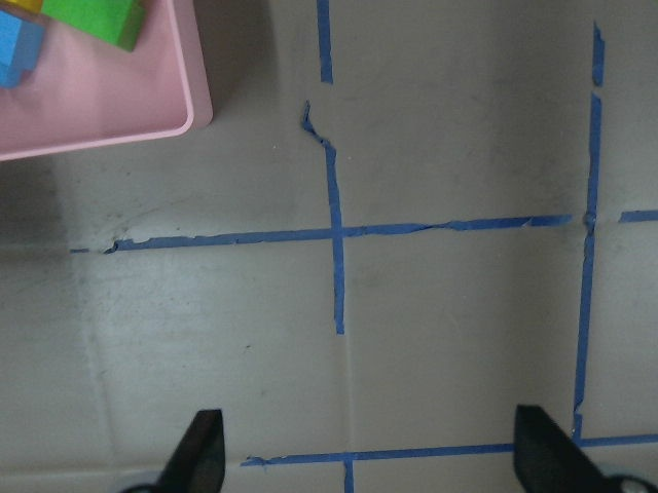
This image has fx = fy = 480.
[request] Please say if the green block at (98, 19) is on the left or right of the tool.
[reply] left
[request] How far must you still advance to be level with the green block at (98, 19)? A rough figure will do.
[reply] approximately 237mm
[request] For the green block at (98, 19), give the up-or-down offset from the gripper's boresight in the wrist image. A rough figure will do.
[reply] up 211mm
